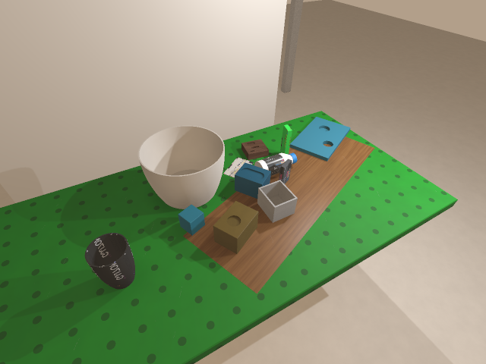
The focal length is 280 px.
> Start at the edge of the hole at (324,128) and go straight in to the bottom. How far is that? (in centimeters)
1.1
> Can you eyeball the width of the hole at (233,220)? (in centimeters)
3.0
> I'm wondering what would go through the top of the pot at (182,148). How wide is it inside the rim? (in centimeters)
19.3
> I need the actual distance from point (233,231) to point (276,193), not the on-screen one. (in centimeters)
19.2
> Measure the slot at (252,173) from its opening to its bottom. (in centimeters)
0.4
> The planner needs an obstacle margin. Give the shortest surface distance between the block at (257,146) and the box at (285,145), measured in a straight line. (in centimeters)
4.0
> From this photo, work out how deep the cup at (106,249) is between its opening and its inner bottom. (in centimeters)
9.9
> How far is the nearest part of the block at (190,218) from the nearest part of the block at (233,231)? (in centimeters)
4.6
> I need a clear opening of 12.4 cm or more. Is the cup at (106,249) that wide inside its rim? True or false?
false
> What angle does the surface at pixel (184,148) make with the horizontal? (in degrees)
79
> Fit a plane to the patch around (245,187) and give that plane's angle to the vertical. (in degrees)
0
